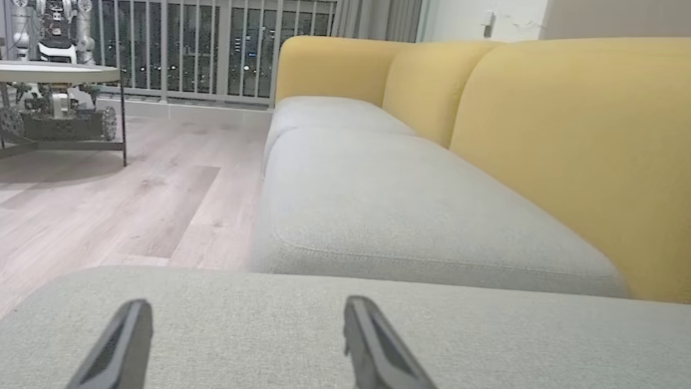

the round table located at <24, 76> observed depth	174 centimetres.
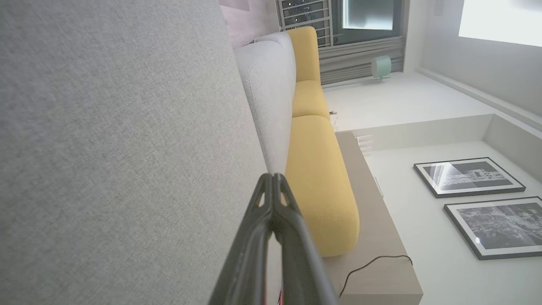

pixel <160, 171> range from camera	18 centimetres.
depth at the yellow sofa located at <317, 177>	106 centimetres.
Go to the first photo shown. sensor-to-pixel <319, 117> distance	201 centimetres.
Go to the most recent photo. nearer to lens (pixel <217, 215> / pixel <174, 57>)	Pixel <174, 57>.
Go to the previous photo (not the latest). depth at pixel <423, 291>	54 centimetres.
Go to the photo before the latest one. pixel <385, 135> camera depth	163 centimetres.
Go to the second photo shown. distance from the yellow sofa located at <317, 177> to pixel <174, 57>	93 centimetres.
